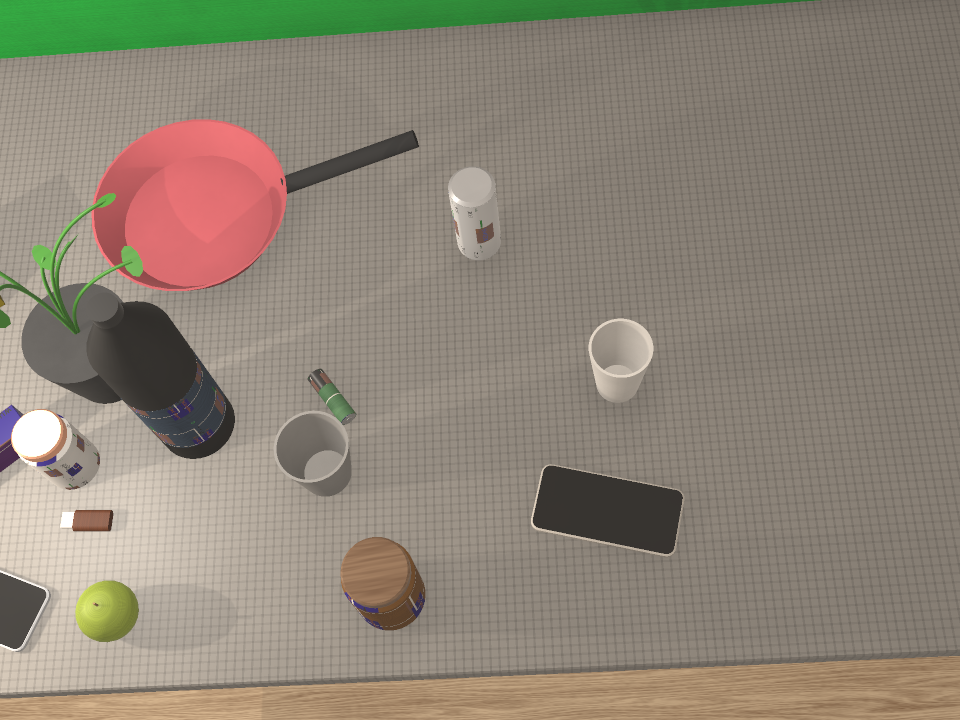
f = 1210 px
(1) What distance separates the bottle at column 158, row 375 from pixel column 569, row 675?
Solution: 1.18 m
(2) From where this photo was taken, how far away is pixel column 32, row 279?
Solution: 1.49 m
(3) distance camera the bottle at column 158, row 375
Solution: 1.18 m
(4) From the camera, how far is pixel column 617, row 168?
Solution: 1.49 m
